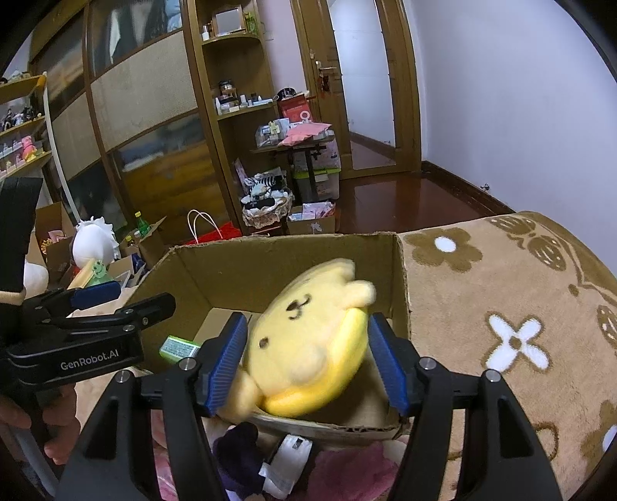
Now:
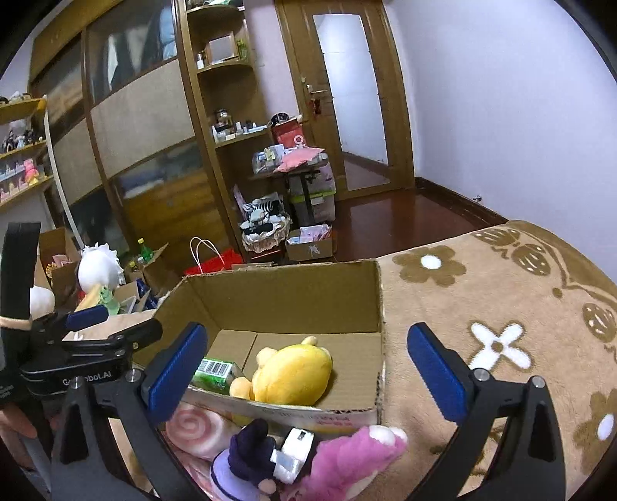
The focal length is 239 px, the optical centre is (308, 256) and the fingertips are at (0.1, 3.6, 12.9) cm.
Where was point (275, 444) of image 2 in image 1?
[264, 457]
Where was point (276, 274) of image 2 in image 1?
[275, 245]
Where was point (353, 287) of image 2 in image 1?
[368, 264]
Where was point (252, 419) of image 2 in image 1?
[241, 421]
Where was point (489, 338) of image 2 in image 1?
[507, 333]
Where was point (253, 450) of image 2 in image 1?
[238, 460]
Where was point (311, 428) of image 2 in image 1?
[310, 436]
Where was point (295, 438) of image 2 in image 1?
[289, 447]
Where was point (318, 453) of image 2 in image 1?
[317, 468]
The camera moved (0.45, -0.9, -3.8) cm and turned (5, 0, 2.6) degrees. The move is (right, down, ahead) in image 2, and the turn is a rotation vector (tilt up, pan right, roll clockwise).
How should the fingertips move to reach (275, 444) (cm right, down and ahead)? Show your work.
Match in image 1: (264, 457)
Lens distortion: noticeable, but triangulation still works here
With the camera's turn undone = (264, 457) rotated by (-5, 0, -2.6) degrees = (271, 498)
Shift in y = 498 − 444 = 54 px
Pixels from centre = 498 − 256 = 242 px
Depth = (focal length × move down − pixels from centre × move ahead) ÷ shift = (239 × (-0.9) − 242 × (-3.8)) ÷ 54 = (-215.1 − (-919.6)) ÷ 54 = 704.5 ÷ 54 = 13.0 cm
Right of the camera ≈ -2.4 cm
Down from the camera ≈ 13.6 cm
Offset = (right, down, depth) − fingertips = (-2.4, 13.6, 13.0) − (0.1, 3.6, 12.9) = (-2.5, 10.0, 0.1) cm
Between the fingers? no
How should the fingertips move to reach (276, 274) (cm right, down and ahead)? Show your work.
Match in image 1: (275, 245)
Lens distortion: small
With the camera's turn undone = (275, 245) rotated by (-5, 0, -2.6) degrees = (275, 267)
Shift in y = 267 − 274 = -7 px, too small to triangulate
Depth ≈ 24.9 cm
Right of the camera = (x − centre x) × depth ÷ focal length = (276 − 308) × 24.9 ÷ 239 = -3.3 cm
Down from the camera = (y − centre y) × depth ÷ focal length = (274 − 256) × 24.9 ÷ 239 = 1.9 cm
Offset = (right, down, depth) − fingertips = (-3.3, 1.9, 24.9) − (0.1, 3.6, 12.9) = (-3.4, -1.7, 12.0) cm
Between the fingers? no
